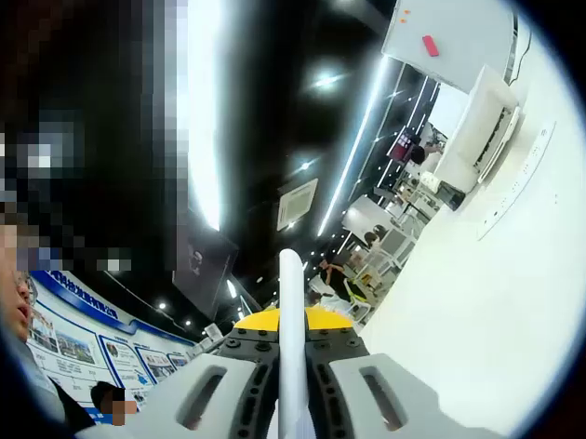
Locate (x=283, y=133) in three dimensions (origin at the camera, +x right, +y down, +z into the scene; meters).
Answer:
(-0.132, -1.171, 2.488)

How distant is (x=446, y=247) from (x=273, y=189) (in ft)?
9.18

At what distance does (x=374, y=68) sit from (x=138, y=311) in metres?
6.10

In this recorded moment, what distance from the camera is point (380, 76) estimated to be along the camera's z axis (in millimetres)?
2797

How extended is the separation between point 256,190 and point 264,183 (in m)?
0.16

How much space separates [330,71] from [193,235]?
9.317 ft

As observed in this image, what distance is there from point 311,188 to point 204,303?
2.97 metres

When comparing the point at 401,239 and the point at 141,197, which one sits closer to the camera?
the point at 141,197

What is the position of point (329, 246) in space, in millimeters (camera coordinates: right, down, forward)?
(944, 705, 4953)

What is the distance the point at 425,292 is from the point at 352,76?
3403 millimetres

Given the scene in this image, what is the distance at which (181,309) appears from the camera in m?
3.27

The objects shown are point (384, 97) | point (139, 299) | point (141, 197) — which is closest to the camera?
point (141, 197)

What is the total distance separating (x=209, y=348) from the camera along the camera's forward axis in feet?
11.59

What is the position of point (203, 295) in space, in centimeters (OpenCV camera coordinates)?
(-44.0, 37.2, 83.9)

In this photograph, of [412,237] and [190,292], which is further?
[412,237]

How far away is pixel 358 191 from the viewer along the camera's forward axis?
4968mm

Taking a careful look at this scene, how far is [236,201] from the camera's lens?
8.846 feet

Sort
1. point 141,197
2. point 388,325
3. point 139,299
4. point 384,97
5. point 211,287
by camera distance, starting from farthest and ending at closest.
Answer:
1. point 384,97
2. point 139,299
3. point 141,197
4. point 211,287
5. point 388,325

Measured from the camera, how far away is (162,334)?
8.817 ft

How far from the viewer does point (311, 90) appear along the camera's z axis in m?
2.28

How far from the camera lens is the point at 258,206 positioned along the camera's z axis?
3.03 m

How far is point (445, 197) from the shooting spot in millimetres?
519
